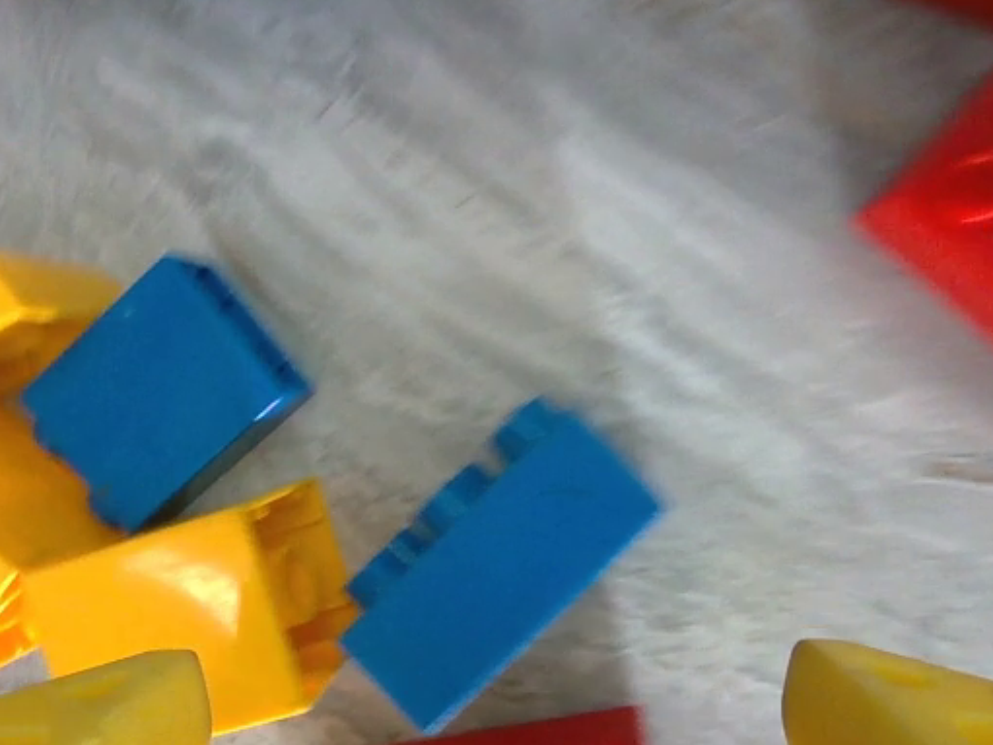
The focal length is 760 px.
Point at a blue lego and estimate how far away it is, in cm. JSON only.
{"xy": [498, 559], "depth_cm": 11.3}
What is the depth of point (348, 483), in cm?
14.0
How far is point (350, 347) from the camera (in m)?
0.139
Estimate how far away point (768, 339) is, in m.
0.130
